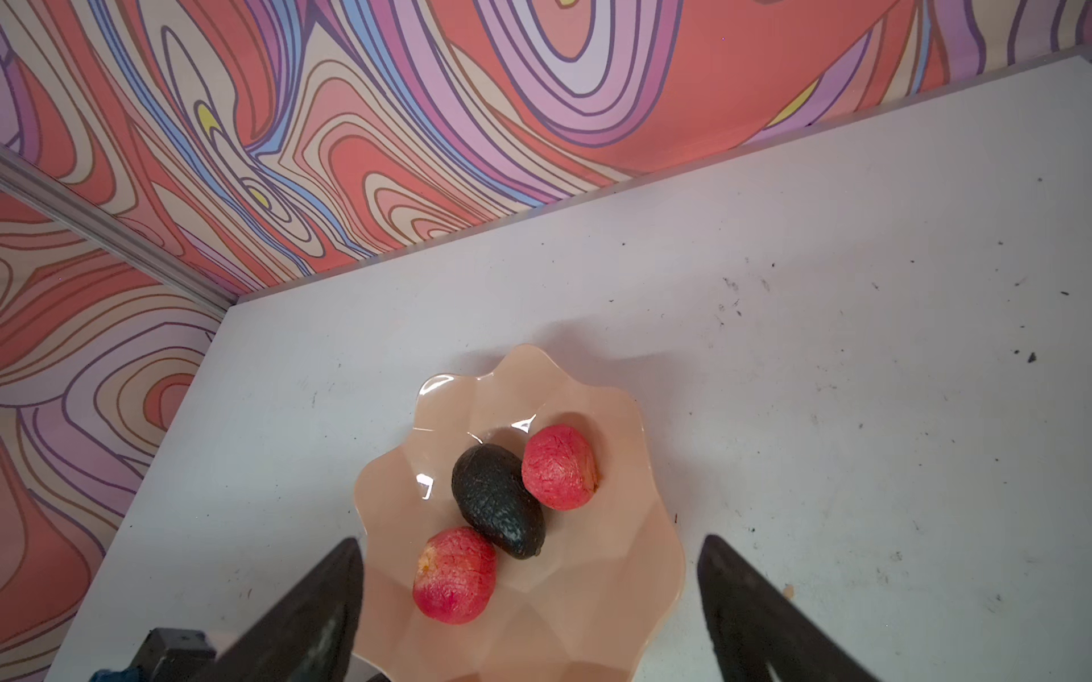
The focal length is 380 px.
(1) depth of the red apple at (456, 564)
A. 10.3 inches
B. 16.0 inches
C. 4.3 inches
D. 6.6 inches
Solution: A
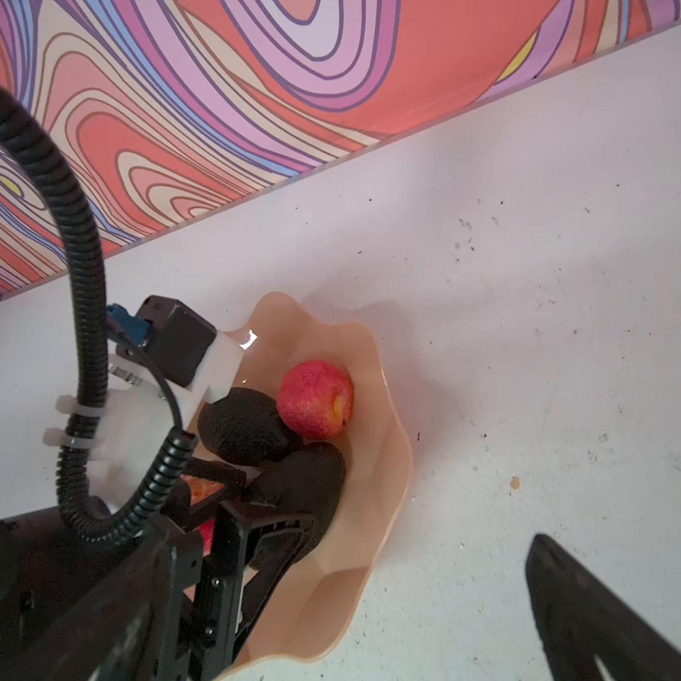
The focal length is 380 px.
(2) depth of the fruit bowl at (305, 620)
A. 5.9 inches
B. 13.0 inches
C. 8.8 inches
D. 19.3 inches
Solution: C
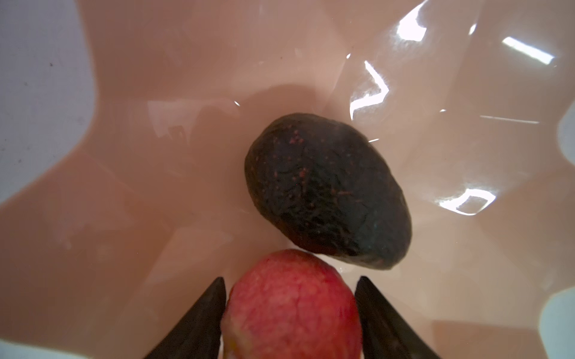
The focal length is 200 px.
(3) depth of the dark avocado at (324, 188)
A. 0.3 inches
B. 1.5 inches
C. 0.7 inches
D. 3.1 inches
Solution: D
